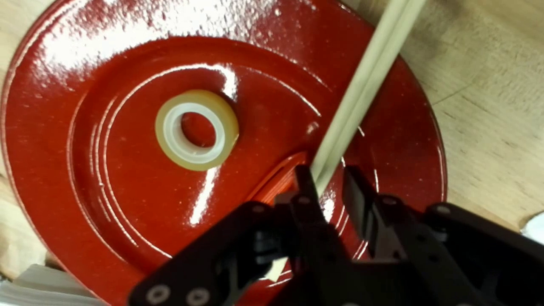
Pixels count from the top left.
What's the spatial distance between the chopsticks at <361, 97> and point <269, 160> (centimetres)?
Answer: 6.6 centimeters
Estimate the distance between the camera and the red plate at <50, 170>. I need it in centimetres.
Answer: 19.5 centimeters
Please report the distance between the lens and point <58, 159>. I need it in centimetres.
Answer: 19.2 centimeters
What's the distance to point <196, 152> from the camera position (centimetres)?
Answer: 18.2 centimeters
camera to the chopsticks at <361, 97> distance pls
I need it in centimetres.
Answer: 14.4 centimeters
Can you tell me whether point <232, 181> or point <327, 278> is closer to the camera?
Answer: point <327, 278>
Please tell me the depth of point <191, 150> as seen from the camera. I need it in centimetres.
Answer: 18.2 centimeters
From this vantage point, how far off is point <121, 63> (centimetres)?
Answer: 16.6 centimeters
